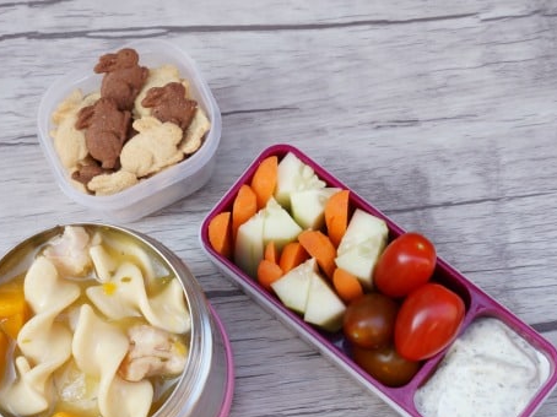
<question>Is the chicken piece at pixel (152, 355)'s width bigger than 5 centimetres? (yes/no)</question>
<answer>no</answer>
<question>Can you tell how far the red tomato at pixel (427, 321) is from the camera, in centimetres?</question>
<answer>approximately 50 centimetres</answer>
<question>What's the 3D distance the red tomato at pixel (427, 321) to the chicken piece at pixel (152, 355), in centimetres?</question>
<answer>approximately 11 centimetres</answer>
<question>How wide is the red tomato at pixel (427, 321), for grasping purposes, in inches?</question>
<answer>approximately 1 inch</answer>
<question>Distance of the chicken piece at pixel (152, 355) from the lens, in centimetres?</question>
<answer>approximately 47 centimetres</answer>
